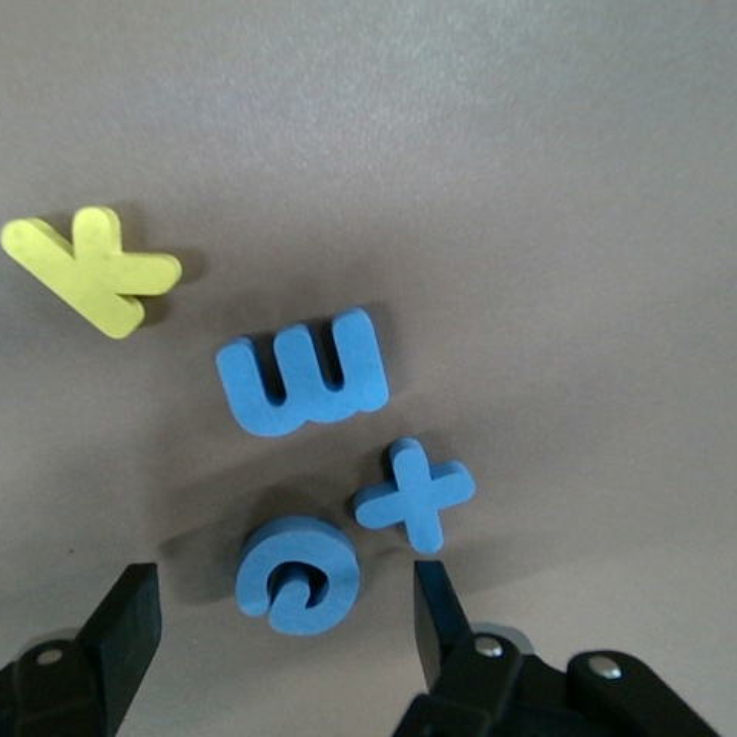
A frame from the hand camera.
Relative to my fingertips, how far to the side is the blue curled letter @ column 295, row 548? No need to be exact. right: 4 millimetres
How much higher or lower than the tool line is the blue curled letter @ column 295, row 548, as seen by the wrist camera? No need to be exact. up: 17 millimetres
